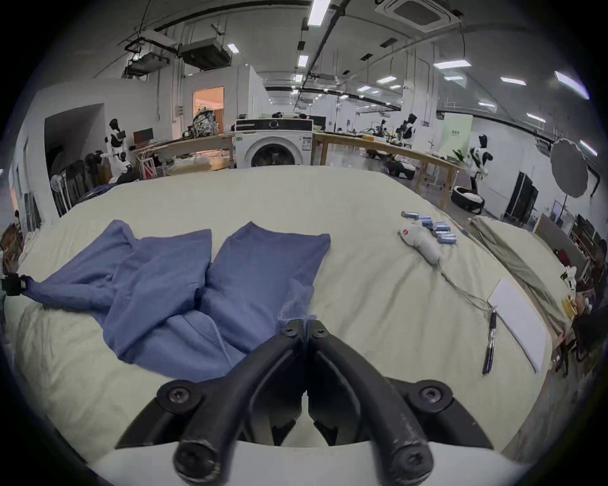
Query: Tell me how far into the scene the spot at pixel 460,210 sits, measured from the camera. Measure in inches. No need to be exact.
Result: 94
Query: I'd like the distance from the camera to the spot at pixel 233,264. Measure in inches. No need to be exact.
Result: 10
Query: What distance is the spot at pixel 209,303 from the camera at? Measure in inches. No need to be exact.
Result: 8
Query: From where this photo was taken, how far away is the spot at pixel 310,95? Measure in inches. No need to be exact.
Result: 234
Query: I'd like the distance from the camera to the spot at pixel 212,129. Measure in inches. No need to be exact.
Result: 49
